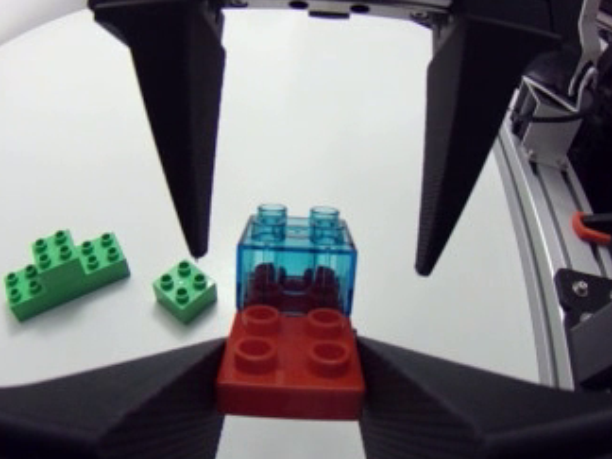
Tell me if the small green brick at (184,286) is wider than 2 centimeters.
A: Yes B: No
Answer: A
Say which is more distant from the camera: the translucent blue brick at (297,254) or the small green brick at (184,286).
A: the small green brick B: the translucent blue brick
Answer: A
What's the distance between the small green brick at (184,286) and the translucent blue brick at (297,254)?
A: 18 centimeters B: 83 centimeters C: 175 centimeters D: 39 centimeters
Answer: A
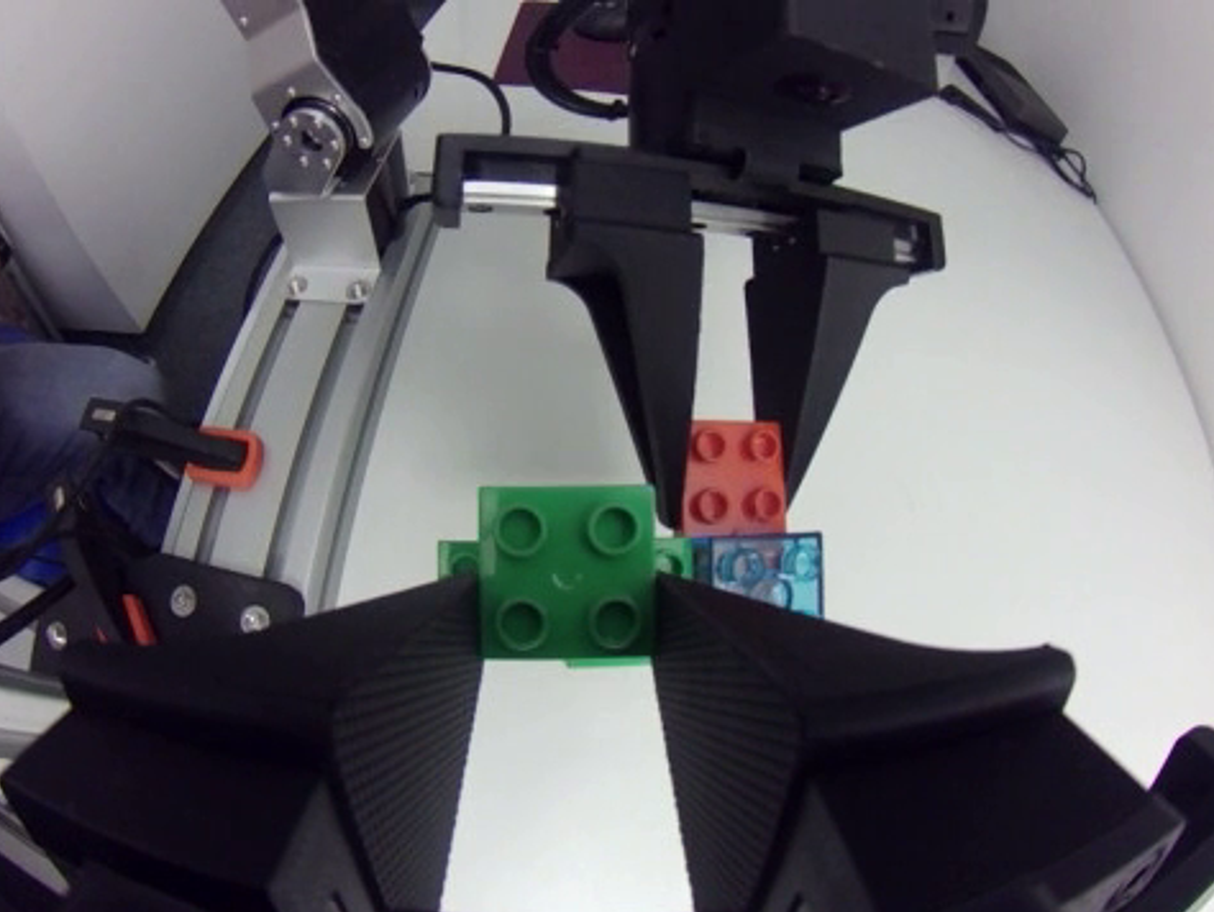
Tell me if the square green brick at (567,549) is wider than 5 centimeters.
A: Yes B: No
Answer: B
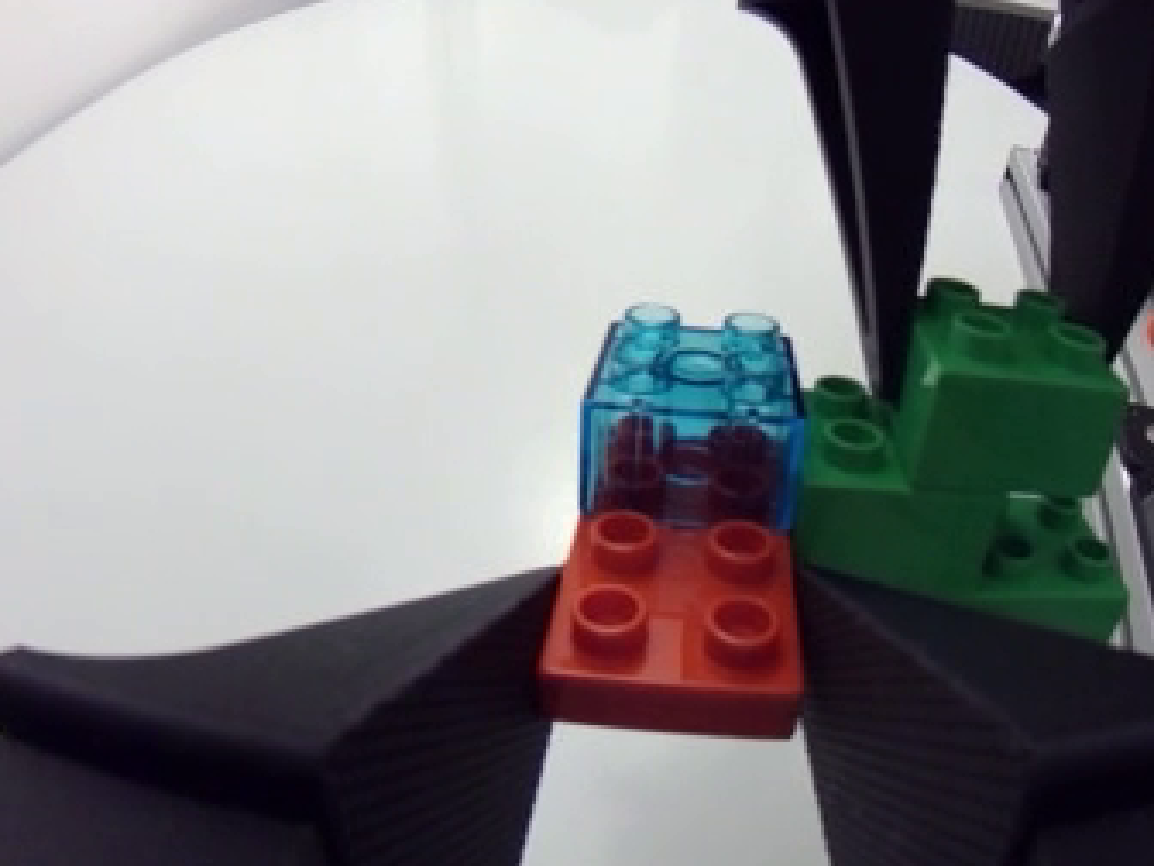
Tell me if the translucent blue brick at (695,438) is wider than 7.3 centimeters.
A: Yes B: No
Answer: B
